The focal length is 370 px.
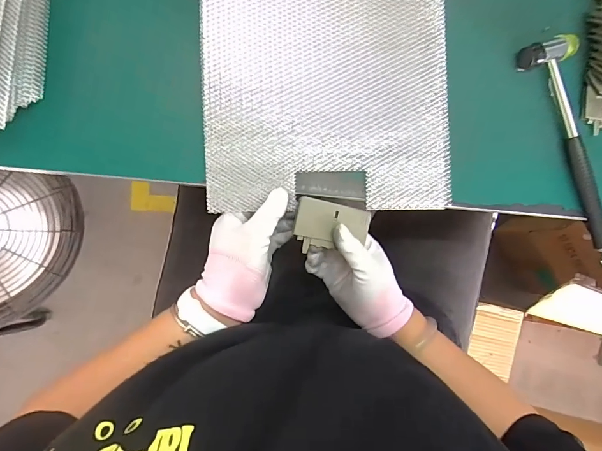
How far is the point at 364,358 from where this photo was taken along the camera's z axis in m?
0.293

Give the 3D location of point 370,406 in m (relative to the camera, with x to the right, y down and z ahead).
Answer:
(0.048, 0.125, 0.254)

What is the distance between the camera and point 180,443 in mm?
218

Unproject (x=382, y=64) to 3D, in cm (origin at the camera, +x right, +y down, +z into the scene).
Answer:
(8.7, -16.9, 38.2)

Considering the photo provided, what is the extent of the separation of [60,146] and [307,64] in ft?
0.844

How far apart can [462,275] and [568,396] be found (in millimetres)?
813

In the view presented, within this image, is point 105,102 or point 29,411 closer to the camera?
point 29,411

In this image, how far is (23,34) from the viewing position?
346 millimetres

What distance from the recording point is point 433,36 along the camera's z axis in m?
0.380

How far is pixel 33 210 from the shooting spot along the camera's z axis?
0.874 metres

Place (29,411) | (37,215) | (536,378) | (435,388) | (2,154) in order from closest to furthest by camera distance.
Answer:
(435,388)
(29,411)
(2,154)
(37,215)
(536,378)

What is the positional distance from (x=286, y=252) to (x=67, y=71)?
0.284 m

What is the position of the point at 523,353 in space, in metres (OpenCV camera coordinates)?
(0.647, 0.370, 1.025)

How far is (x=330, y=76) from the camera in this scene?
0.382 m

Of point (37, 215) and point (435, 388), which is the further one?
point (37, 215)

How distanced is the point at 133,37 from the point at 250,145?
0.173 meters

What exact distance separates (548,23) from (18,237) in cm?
103.7

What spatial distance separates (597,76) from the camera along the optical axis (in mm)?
387

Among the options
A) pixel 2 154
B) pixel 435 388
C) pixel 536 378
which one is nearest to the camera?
pixel 435 388

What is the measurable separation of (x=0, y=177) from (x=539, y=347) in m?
1.393

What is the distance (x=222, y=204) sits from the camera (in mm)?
381

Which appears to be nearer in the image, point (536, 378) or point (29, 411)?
point (29, 411)

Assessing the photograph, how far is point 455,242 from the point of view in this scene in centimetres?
56.6
